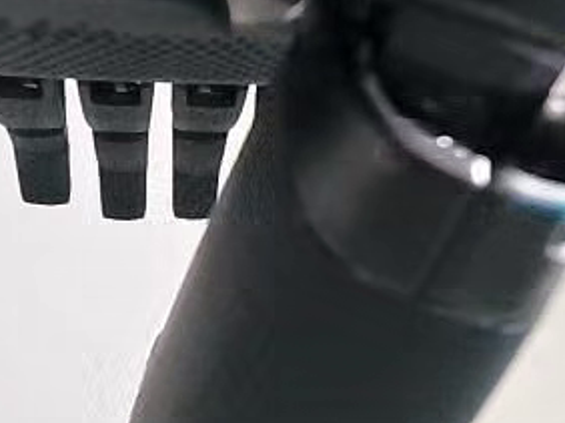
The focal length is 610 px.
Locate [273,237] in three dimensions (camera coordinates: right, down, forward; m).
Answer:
(-0.001, 0.003, 0.063)

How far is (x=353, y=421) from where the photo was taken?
0.07 m

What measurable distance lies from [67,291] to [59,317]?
0.02 m

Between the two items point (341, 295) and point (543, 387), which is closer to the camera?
point (341, 295)

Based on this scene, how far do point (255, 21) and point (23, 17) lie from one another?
24 mm

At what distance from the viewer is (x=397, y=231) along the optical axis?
0.06 metres

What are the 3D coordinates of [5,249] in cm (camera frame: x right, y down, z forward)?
(-24.0, 3.1, 49.6)

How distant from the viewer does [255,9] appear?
0.208ft

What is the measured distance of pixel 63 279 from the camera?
19.82 inches

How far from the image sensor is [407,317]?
63 millimetres

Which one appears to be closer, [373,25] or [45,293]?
[373,25]

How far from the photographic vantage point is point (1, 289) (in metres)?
0.49

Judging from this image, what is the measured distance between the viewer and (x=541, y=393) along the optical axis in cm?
58.5

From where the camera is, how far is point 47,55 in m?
0.07

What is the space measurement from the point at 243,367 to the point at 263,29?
0.04 meters

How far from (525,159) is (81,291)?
48.8 cm

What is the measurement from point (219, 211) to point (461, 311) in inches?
1.07

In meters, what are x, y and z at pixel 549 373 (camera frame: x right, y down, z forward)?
(0.239, 0.150, 0.592)

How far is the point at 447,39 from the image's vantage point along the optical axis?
2.33 inches

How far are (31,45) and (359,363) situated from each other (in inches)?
2.09
